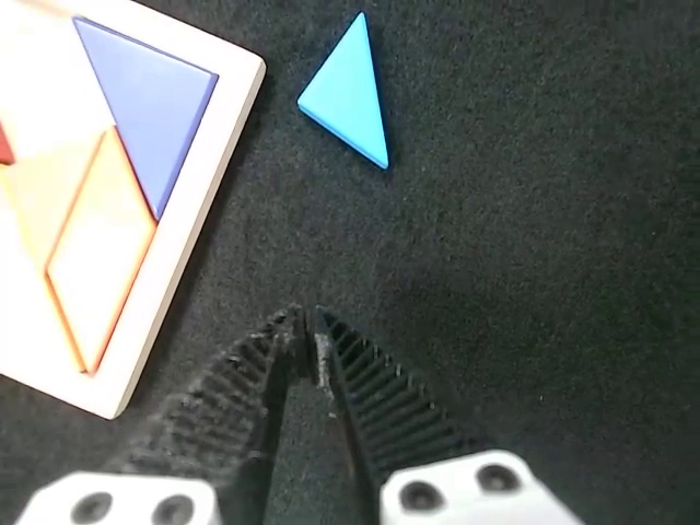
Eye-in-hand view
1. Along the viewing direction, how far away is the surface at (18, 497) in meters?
Approx. 0.160 m.
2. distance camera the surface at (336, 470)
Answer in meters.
Approx. 0.161 m.
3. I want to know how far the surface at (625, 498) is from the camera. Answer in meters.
Approx. 0.162 m.
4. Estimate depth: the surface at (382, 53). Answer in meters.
Approx. 0.160 m.
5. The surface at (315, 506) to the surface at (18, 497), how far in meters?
Approx. 0.096 m.
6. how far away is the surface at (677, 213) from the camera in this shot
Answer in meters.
Approx. 0.160 m.
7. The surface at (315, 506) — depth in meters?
Approx. 0.161 m.
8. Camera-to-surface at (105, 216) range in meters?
Approx. 0.154 m.
